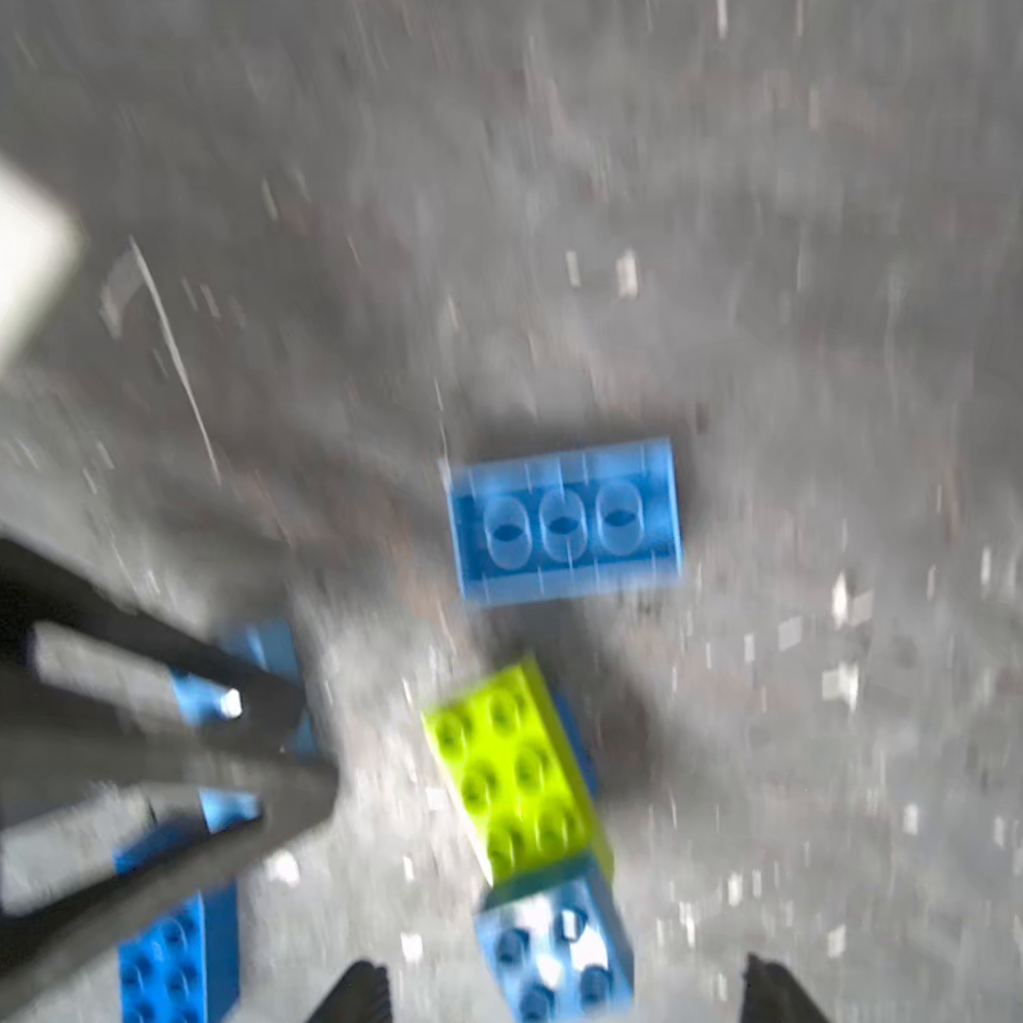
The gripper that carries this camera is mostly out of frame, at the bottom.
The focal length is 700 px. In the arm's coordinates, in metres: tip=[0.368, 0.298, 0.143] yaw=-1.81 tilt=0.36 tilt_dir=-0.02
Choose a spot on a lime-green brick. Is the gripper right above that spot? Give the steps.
Lime-green brick: pixel (503, 746)
Where the gripper would land: (615, 714)
Offset right in the image ≈ -0.029 m
Offset up in the image ≈ 0.000 m
Image right, in the arm's axes = (cos(yaw), sin(yaw)) = (cos(-1.81), sin(-1.81)) = (-0.237, -0.972)
Image up, in the arm's axes = (-sin(yaw), cos(yaw)) = (0.972, -0.237)
Move = offset right * image right + offset up * image up = -0.029 * (-0.237, -0.972) + 0.000 * (0.972, -0.237) = (0.007, 0.028) m
New position = tip + move = (0.368, 0.298) + (0.007, 0.028) = (0.375, 0.326) m
Length of the move = sqrt(0.007^2 + 0.028^2) = 0.029 m
Lined up (within 0.02 m)? 0.029 >= 0.02, so no
